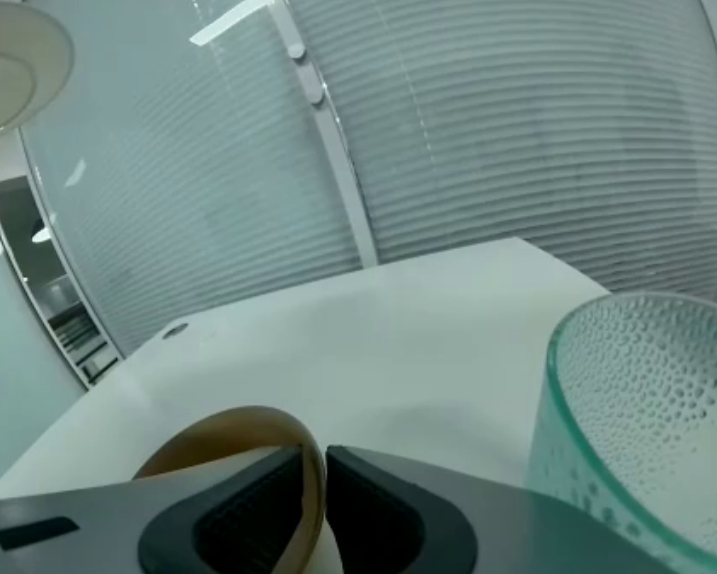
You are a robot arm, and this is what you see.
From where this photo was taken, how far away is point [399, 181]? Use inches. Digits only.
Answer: 19.3
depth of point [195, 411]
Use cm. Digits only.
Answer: 21.4
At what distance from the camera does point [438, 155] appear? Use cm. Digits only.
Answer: 46.6
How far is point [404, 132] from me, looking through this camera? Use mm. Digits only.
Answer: 455
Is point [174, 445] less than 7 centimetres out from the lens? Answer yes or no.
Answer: no
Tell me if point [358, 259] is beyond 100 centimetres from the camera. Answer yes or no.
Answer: no
